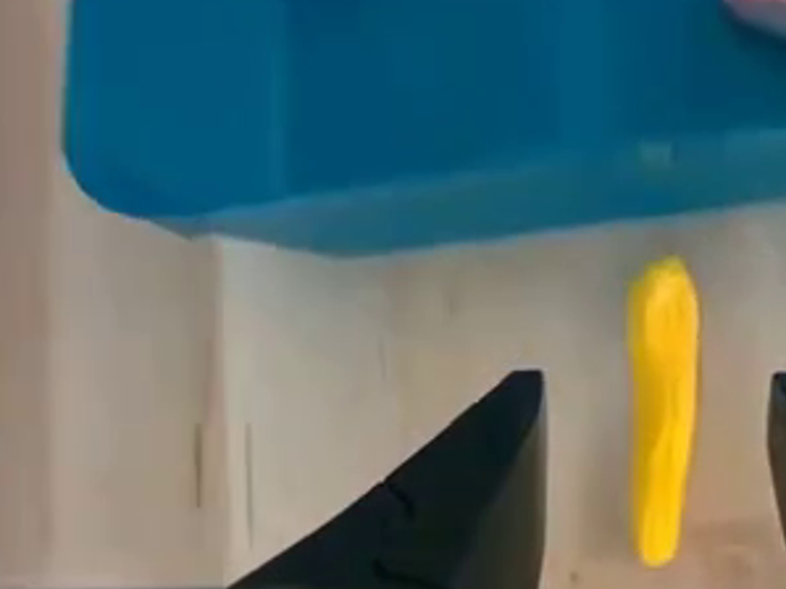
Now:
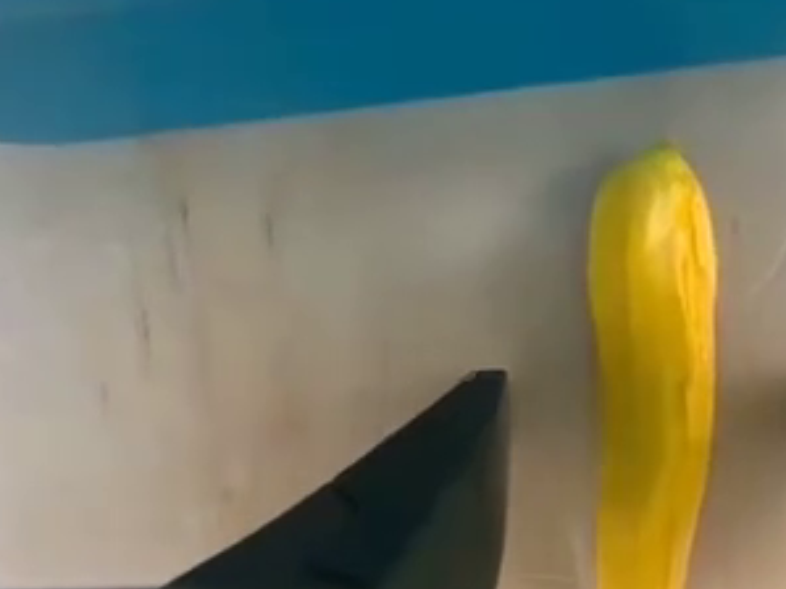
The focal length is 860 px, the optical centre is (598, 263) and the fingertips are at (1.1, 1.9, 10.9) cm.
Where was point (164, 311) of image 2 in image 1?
[391, 350]
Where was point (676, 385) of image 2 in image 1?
[673, 381]
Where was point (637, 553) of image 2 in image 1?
[651, 469]
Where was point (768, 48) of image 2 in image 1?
[727, 201]
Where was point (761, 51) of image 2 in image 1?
[723, 202]
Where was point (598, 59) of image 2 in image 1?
[630, 208]
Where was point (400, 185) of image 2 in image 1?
[522, 281]
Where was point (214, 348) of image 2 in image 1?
[418, 371]
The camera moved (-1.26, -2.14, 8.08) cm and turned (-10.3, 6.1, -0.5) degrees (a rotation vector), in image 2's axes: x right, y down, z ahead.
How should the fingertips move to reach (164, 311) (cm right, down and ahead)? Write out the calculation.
In image 1: (391, 350)
Lens distortion: small
Corrected for the turn = (391, 350) rotated by (10.3, -6.1, 0.5) degrees = (291, 193)
Disparity in x = 291 − 164 = 127 px
Pixels from centre = 291 − 598 = -307 px
Depth = (focal length × move right − pixels from centre × move ahead) / disparity = (860 × (-1.26) − (-307) × 8.08) / 127 = (-1083.6 − (-2480.56)) / 127 = 1396.96 / 127 = 11.0 cm
Right of the camera = (x − centre x) × depth / focal length = (164 − 598) × 11.0 / 860 = -5.6 cm
Down from the camera = (y − centre y) × depth / focal length = (311 − 263) × 11.0 / 860 = 0.6 cm
From the fingertips = (right, down, depth) − fingertips = (-5.6, 0.6, 11.0) − (1.1, 1.9, 10.9) = (-6.7, -1.3, 0.1) cm
If I closed now, would that point be between the fingertips? no
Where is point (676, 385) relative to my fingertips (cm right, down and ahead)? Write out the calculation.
In image 1: (673, 381)
Lens distortion: small
Corrected for the turn = (673, 381) rotated by (10.3, -6.1, 0.5) degrees = (580, 226)
Disparity in y = 226 − 385 = -159 px
Pixels from centre = 226 − 263 = -37 px
Depth = (focal length × move down − pixels from centre × move ahead) / disparity = (860 × (-2.14) − (-37) × 8.08) / (-159) = (-1840.4 − (-298.96)) / (-159) = -1541.44 / (-159) = 9.7 cm
Right of the camera = (x − centre x) × depth / focal length = (676 − 598) × 9.7 / 860 = 0.9 cm
Down from the camera = (y − centre y) × depth / focal length = (385 − 263) × 9.7 / 860 = 1.4 cm
From the fingertips = (right, down, depth) − fingertips = (0.9, 1.4, 9.7) − (1.1, 1.9, 10.9) = (-0.2, -0.5, -1.2) cm
If I closed now, would that point be between the fingertips? yes
